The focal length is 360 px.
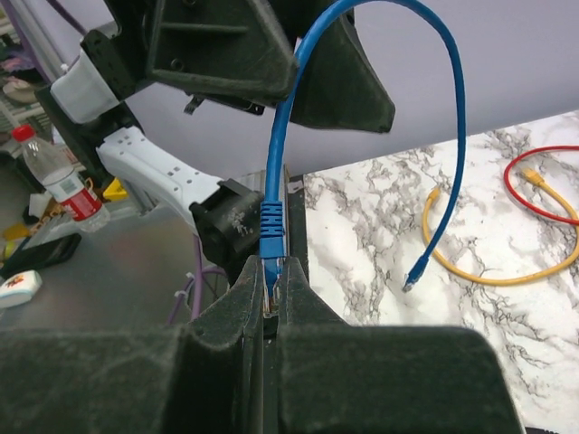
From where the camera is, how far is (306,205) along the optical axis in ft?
1.98

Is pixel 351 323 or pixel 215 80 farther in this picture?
pixel 351 323

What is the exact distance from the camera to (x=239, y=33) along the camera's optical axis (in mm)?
155

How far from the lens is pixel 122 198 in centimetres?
79.7

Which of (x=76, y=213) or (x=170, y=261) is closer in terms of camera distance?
(x=170, y=261)

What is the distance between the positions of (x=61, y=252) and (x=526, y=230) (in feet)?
2.52

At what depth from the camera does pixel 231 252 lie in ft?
1.31

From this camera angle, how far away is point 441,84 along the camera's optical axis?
0.62 meters

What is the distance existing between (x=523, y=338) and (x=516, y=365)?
0.101 ft

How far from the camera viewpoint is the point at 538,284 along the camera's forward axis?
0.38m

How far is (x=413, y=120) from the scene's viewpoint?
66.4 centimetres

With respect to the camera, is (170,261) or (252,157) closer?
(170,261)

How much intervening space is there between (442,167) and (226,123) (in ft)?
1.29

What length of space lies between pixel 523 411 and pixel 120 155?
51.3 centimetres

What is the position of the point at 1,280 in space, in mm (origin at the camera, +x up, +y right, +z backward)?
(-114, -536, -647)

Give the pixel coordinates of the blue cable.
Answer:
(460, 109)

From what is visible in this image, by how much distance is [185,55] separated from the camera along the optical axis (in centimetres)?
17.0

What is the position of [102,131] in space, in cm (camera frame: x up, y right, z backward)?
(12.0, -26.0, -48.4)
